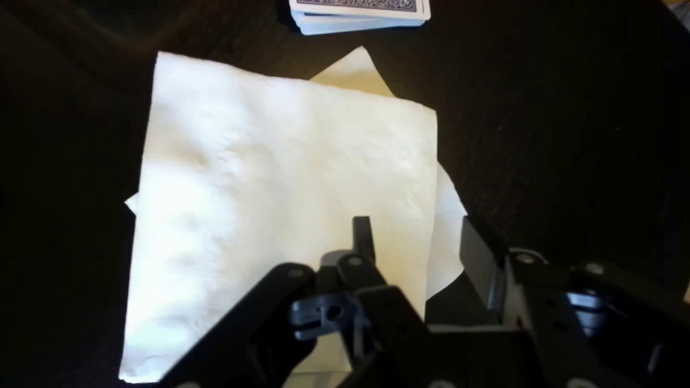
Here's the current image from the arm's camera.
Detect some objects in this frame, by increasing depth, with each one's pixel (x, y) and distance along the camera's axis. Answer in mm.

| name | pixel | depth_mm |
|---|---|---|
| white paper napkin | [244, 174] | 200 |
| white paper napkin | [357, 70] | 249 |

